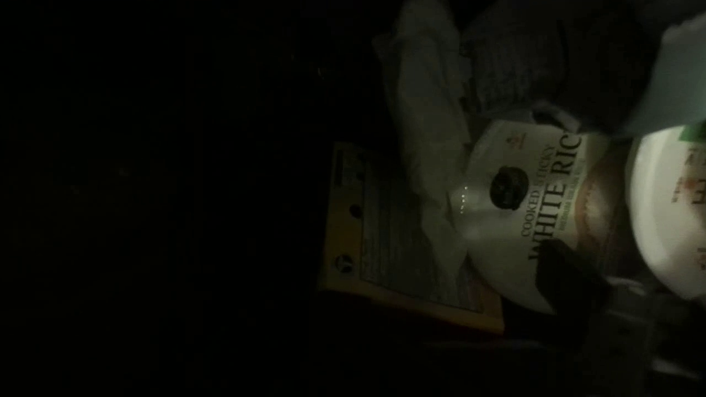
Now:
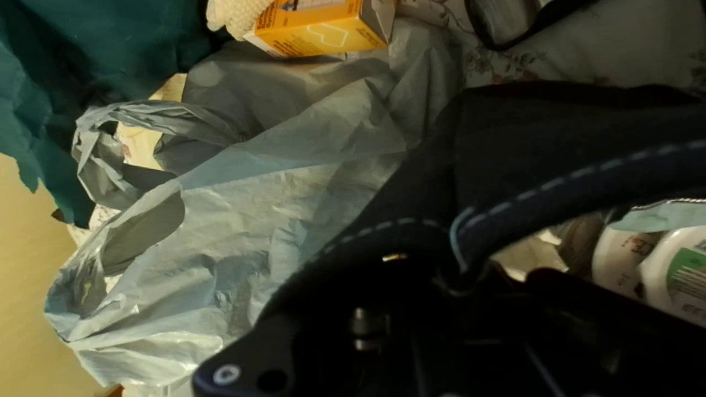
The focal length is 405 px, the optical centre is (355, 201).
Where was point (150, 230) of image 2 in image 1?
out of view
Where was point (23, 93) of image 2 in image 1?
out of view
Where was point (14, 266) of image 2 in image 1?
out of view
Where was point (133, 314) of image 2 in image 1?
out of view
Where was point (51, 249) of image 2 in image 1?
out of view
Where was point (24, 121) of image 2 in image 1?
out of view
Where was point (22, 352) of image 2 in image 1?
out of view
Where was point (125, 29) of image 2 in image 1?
out of view
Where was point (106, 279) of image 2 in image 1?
out of view
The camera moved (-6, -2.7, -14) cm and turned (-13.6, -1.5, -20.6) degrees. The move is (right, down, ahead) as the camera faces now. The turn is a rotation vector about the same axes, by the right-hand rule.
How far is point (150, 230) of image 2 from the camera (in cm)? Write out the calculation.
Same point in image 1: out of view, so can't triangulate
Depth by eye ≈ 29.8 cm
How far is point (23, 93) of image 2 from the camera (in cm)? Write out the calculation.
Same point in image 1: out of view, so can't triangulate
Depth by eye ≈ 30.6 cm
